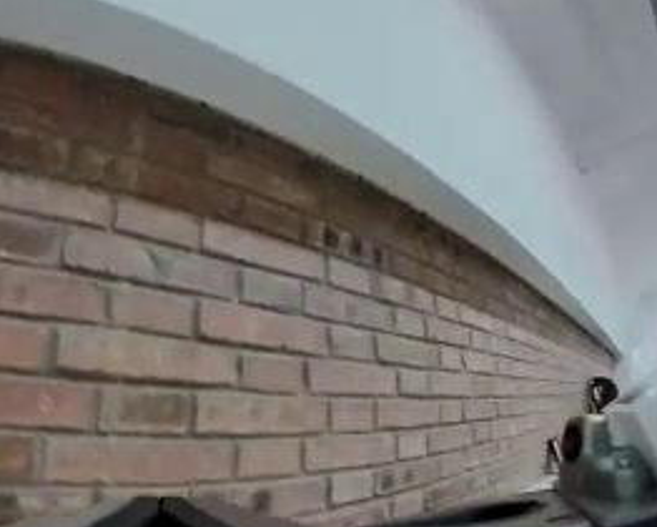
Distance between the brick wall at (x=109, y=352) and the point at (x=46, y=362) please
It comes to 7.1 cm.
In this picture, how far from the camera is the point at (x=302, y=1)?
I'd estimate 55.6 cm.
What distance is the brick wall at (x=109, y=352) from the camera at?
I'd estimate 34.9 cm.
